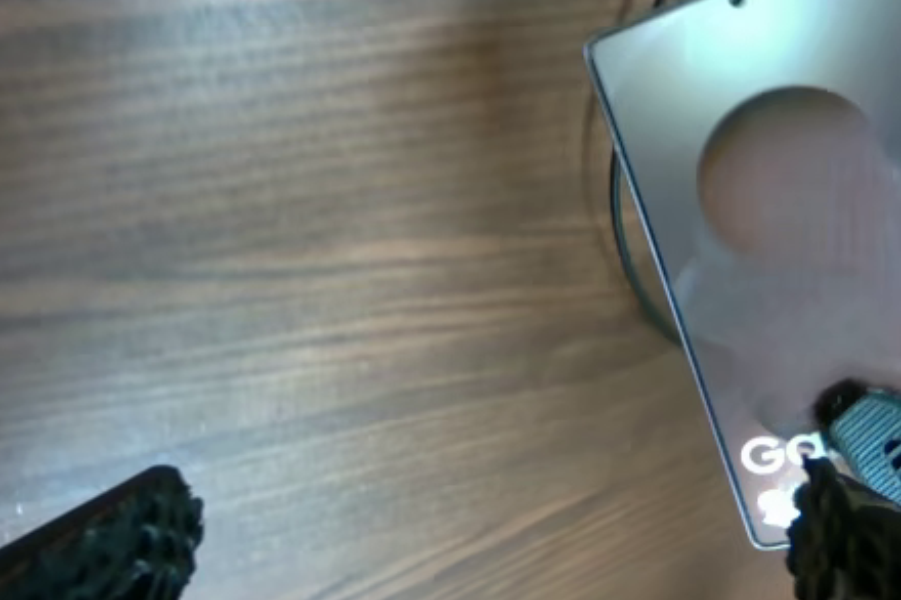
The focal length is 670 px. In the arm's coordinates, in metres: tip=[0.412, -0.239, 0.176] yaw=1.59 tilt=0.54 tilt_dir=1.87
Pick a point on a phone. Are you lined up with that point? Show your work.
Phone: pixel (770, 87)
Where the gripper would land: (252, 220)
Gap right in the picture ≈ 0.103 m
Gap up in the picture ≈ 0.053 m
Picture right, in the arm's axes = (cos(yaw), sin(yaw)) = (cos(1.59), sin(1.59)) = (-0.019, 1.000)
Picture up, in the arm's axes = (-sin(yaw), cos(yaw)) = (-1.000, -0.019)
Move = gap right × picture right + gap up × picture up = 0.103 × (-0.019, 1.000) + 0.053 × (-1.000, -0.019) = (-0.055, 0.102) m
Target = tip + move = (0.412, -0.239) + (-0.055, 0.102) = (0.357, -0.137) m
Distance to move = √((-0.055)² + 0.102²) = 0.116 m
Lined up (within 0.02 m)? 0.116 ≥ 0.02, so no
